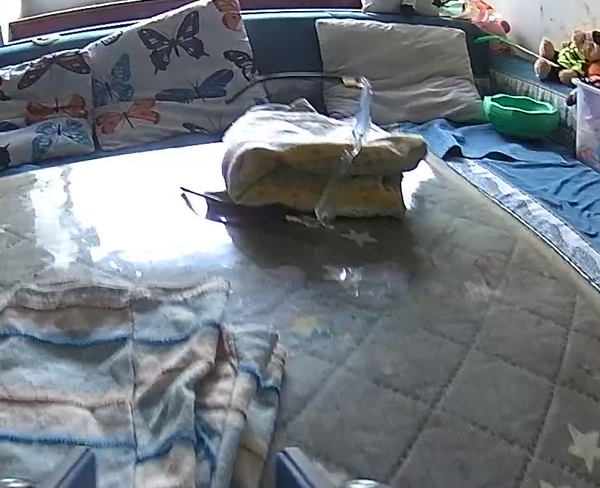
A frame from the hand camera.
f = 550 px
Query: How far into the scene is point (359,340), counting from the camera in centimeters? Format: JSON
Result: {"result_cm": 28.4}
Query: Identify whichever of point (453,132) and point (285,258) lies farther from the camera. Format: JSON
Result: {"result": "point (453,132)"}
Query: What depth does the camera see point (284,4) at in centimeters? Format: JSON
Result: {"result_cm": 224.3}
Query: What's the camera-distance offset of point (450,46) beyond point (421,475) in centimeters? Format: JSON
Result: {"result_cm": 178.1}
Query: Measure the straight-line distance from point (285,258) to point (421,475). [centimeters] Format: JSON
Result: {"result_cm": 18.5}
